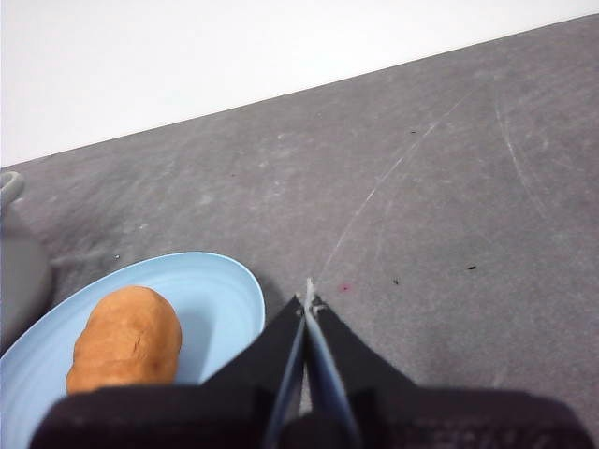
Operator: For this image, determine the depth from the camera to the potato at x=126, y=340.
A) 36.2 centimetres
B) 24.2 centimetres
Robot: B
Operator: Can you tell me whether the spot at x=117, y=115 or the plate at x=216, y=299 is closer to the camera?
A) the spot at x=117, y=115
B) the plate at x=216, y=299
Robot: B
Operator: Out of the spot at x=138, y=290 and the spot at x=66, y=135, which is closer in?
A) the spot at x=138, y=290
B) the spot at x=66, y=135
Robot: A
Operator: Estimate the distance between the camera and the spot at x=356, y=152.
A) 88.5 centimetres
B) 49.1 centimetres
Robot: B
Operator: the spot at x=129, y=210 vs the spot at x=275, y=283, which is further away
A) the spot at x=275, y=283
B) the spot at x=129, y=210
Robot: B
